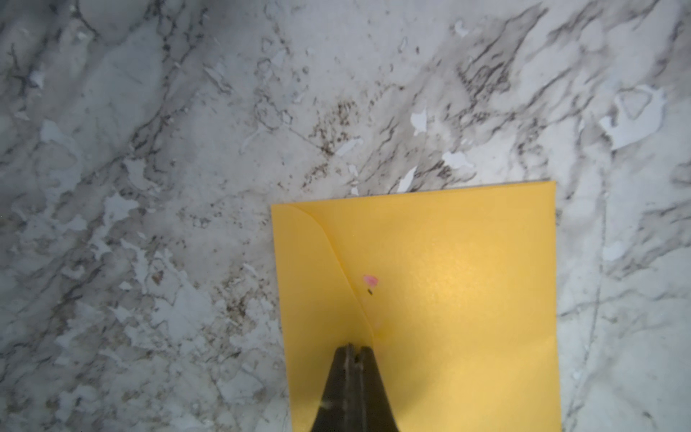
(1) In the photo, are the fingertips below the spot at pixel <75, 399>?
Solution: no
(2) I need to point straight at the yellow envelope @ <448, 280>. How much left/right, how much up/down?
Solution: 35 mm to the right and 31 mm up
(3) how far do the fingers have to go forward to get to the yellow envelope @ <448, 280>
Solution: 6 mm
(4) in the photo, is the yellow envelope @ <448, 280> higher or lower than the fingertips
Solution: higher
